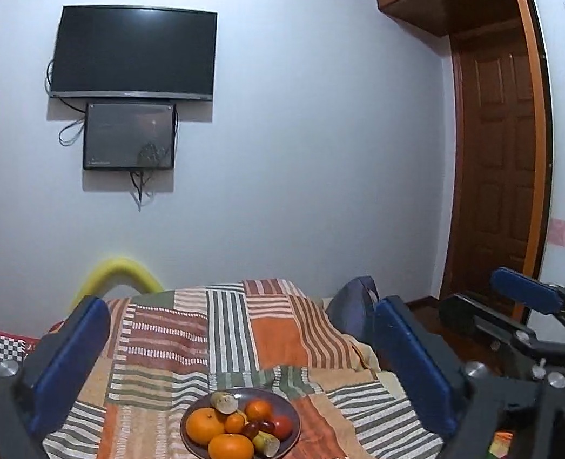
Operator: What's the camera's distance to the TV at (134, 53)? In m, please. Return JSON.
Robot: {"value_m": 1.17}
Operator: What's the camera's distance to the striped patchwork blanket at (268, 342)? In m, please. Return JSON.
Robot: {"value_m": 0.74}
Operator: What's the camera's distance to the red tomato at (282, 424)? In m, please. Return JSON.
Robot: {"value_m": 0.46}
Operator: What's the camera's distance to the wooden door at (496, 181)? In m, please. Return JSON.
Robot: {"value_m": 1.84}
Operator: What's the camera's distance to the spot at (315, 35)? In m, please. Return JSON.
Robot: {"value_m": 1.59}
Operator: What's the camera's distance to the spot at (1, 132)? In m, please. Return JSON.
Robot: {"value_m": 1.02}
Operator: Depth of the spot at (180, 365) from the viewer? In m, please. Return JSON.
Robot: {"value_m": 0.62}
